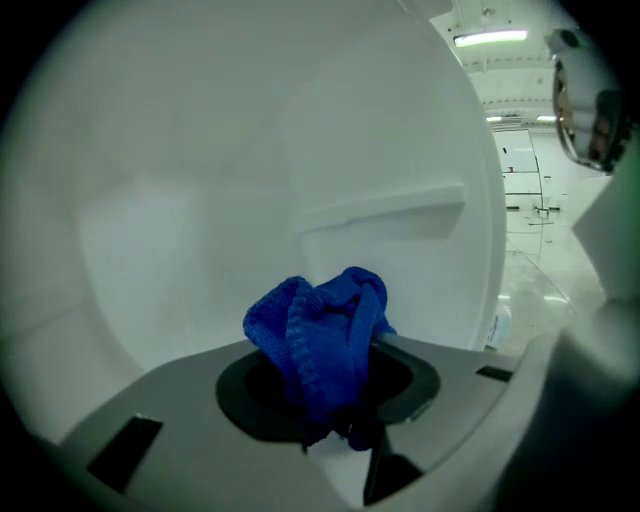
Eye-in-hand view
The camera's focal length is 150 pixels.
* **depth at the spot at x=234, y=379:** 48 mm
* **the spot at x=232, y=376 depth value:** 49 mm
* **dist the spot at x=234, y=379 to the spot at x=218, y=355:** 18 mm
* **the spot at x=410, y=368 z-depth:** 51 mm
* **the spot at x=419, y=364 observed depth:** 52 mm
